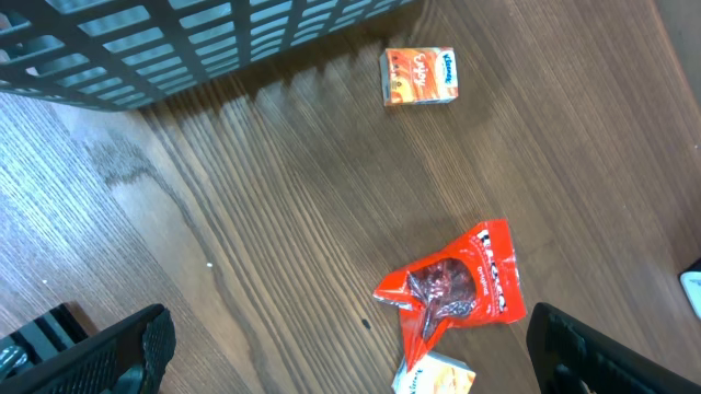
camera depth of pixel (x=368, y=314) = 14.6 inches.
less depth (pixel (x=37, y=109) vs pixel (x=593, y=56)) = Pixel (x=37, y=109).
pixel (x=274, y=194) distance from viewpoint = 13.7 inches.
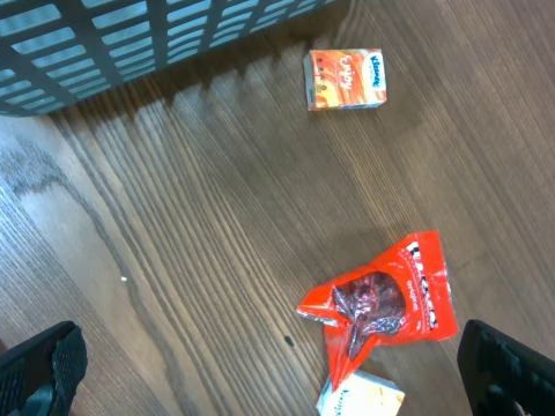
camera depth of pixel (x=110, y=76) = 10.5 inches.
pixel (x=17, y=210) distance from viewpoint = 12.4 inches.
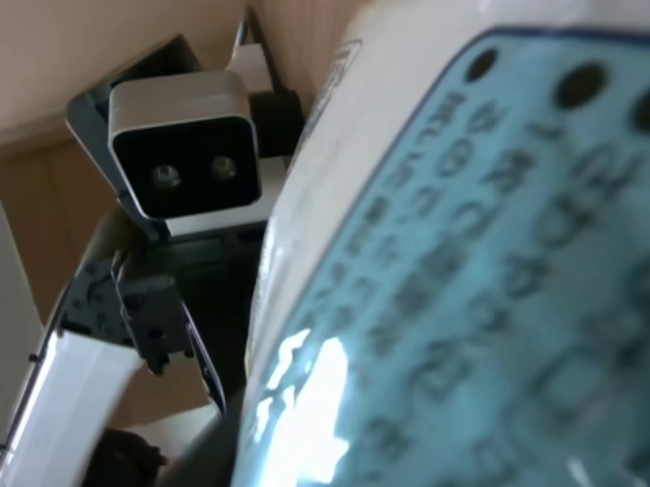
camera depth of pixel (x=10, y=287) = 89.6 inches.
pixel (x=88, y=99) distance from viewpoint = 7.7 inches.
